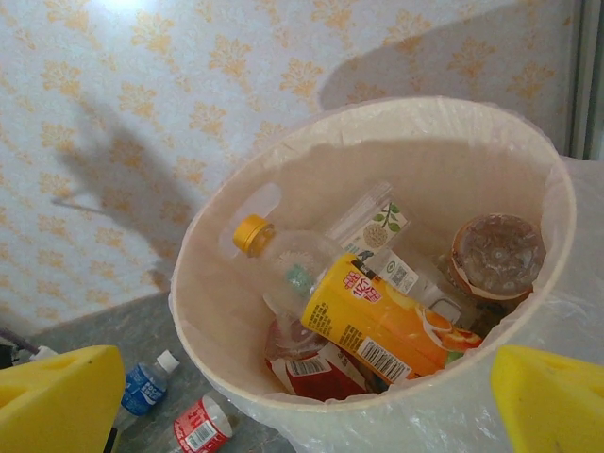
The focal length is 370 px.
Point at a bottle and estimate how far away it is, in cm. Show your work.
Pixel: (338, 297)
Endpoints: (325, 337), (368, 269)
Size in pixels = √((368 − 325)² + (337 − 269)²) = 80 px
Real size ≈ 5.5 cm
Depth = focal length × real size ÷ size in pixels = 370 × 5.5 ÷ 80 = 25.4 cm
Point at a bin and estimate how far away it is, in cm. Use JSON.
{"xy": [458, 159], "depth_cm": 31.5}
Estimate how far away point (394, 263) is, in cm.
31.6
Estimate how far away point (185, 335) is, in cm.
22.2
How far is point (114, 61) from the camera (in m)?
0.465
